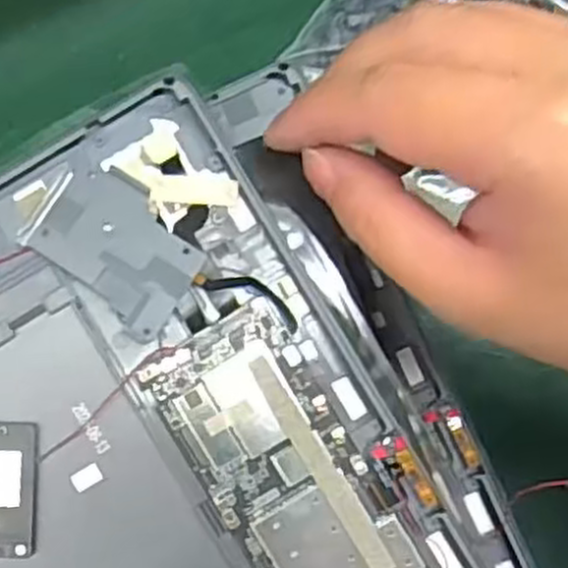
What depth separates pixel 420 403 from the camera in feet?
0.902

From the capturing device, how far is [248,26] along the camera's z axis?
0.343 meters

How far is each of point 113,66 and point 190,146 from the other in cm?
11.1

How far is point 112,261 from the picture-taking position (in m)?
0.230

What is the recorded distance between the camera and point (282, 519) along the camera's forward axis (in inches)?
9.04

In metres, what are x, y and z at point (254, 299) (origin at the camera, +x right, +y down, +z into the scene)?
(-0.010, 0.005, 0.239)

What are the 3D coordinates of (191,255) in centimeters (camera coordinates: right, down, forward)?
(-2.8, -0.7, 23.4)

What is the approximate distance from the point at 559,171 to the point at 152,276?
0.356ft

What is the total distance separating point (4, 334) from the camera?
22.7cm

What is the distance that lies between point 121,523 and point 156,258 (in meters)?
0.080

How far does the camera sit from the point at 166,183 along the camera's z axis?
0.795 feet

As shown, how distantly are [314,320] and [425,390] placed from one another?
0.189ft

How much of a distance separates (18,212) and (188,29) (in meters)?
0.140

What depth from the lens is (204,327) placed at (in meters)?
0.235

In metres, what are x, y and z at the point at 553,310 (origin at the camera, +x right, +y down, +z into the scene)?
(0.064, 0.008, 0.203)

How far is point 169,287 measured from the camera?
231 mm

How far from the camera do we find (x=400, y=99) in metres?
0.197

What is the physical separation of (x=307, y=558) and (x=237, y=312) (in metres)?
0.076
